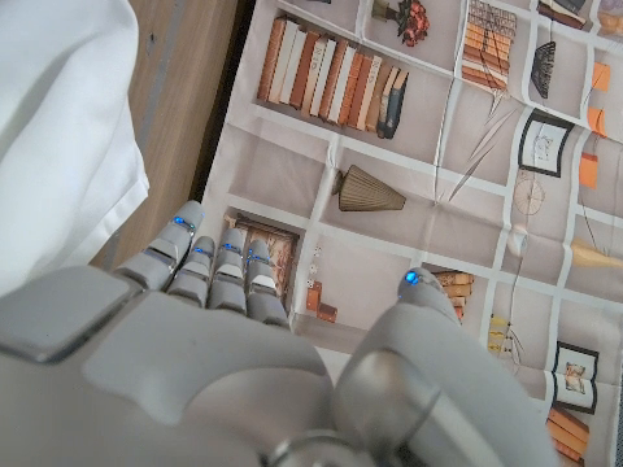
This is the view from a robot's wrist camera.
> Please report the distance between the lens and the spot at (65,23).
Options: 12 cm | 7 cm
12 cm
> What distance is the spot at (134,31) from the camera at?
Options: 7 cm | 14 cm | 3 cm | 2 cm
14 cm
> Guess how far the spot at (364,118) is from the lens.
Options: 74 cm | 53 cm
53 cm
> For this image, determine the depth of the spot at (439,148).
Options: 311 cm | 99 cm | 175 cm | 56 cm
56 cm
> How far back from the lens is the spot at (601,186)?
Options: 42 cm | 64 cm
64 cm
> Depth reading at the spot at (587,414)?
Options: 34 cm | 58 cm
58 cm
